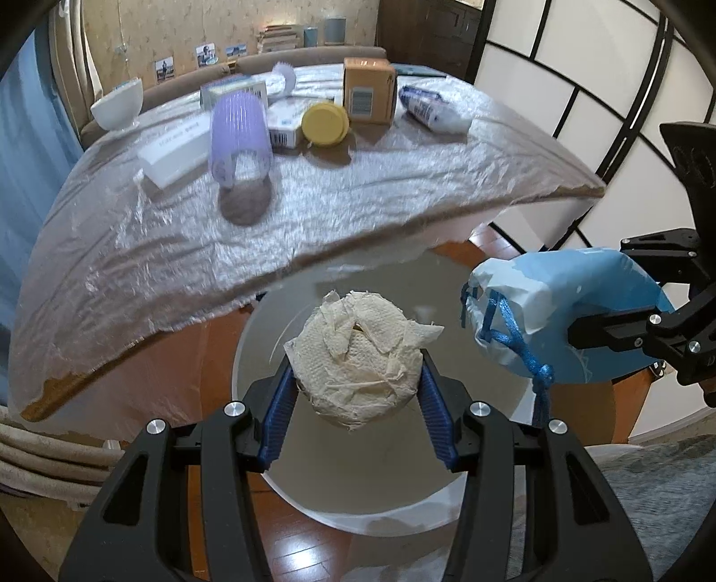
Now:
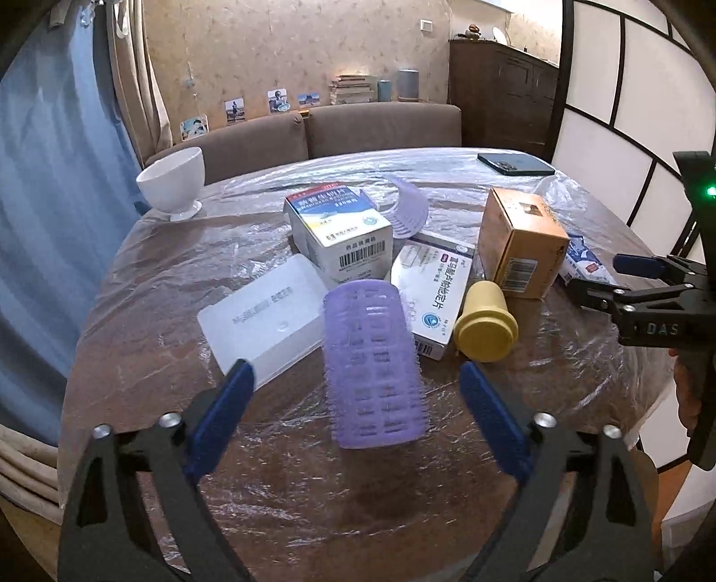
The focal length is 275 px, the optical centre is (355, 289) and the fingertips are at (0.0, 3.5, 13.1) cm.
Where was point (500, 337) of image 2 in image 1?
[333, 121]
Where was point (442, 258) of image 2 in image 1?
[304, 101]
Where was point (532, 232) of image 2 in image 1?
[362, 68]
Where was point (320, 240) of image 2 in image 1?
[217, 92]
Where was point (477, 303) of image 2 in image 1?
[316, 105]
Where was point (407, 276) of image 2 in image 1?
[276, 109]
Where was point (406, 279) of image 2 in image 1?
[275, 111]
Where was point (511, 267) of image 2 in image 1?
[353, 96]
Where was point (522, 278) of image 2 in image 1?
[365, 104]
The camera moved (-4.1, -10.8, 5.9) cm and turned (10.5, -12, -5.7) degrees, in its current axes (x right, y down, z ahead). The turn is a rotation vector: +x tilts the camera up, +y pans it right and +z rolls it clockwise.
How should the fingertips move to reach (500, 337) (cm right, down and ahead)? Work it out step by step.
In image 1: (333, 121)
Lens distortion: too large to triangulate
Depth ~ 12.1 cm
Right of the camera ~ 7.2 cm
Down from the camera ~ 2.4 cm
Offset = (right, down, depth) - fingertips = (7.2, 2.4, 12.1) - (0.0, 3.5, 13.1) = (7.2, -1.1, -1.0) cm
Is that point where the fingertips would close? no
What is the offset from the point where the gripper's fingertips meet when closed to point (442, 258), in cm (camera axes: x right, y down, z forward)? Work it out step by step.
In image 1: (304, 101)
Lens distortion: too large to triangulate
Depth ~ 17.0 cm
Right of the camera ~ 5.6 cm
Down from the camera ~ -2.0 cm
Offset = (right, down, depth) - fingertips = (5.6, -2.0, 17.0) - (0.0, 3.5, 13.1) = (5.6, -5.5, 3.9) cm
Is that point where the fingertips would close? no
